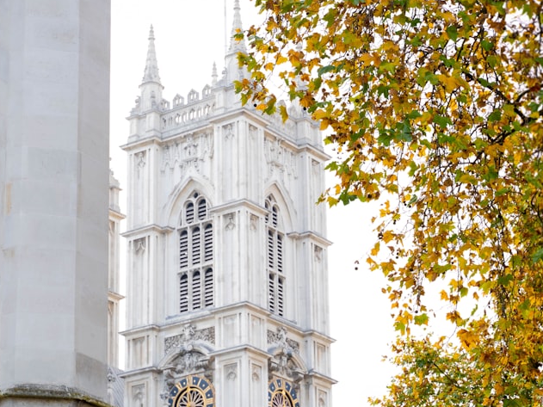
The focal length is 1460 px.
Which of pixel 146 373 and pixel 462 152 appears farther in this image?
pixel 146 373

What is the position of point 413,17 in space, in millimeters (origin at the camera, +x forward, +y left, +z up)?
(12868, -1250, 1636)

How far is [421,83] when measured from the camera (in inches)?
482

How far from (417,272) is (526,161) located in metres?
1.47

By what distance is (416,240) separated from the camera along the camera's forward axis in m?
13.6

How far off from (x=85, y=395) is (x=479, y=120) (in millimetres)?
4560

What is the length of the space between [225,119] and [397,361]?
52.6 metres

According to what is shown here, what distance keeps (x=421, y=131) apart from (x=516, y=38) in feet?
3.77

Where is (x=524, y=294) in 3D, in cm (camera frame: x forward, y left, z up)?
(1339, -232, -84)

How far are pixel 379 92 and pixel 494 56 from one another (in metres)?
1.14

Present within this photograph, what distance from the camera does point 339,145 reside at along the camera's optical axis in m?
14.0

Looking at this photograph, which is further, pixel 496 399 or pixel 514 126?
pixel 496 399

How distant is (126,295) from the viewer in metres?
78.1

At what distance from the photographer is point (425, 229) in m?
13.5

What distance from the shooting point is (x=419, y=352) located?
25.5 m

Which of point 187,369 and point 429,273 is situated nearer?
point 429,273

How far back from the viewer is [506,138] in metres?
13.2

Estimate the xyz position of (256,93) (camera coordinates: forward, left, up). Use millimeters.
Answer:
(14617, 155, 1102)

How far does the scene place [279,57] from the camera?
1389cm

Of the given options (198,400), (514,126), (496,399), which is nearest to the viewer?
(514,126)

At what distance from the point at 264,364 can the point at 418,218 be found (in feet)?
199

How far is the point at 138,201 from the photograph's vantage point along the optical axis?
79.7 metres

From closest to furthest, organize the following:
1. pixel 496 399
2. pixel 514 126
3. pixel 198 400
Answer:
pixel 514 126 → pixel 496 399 → pixel 198 400
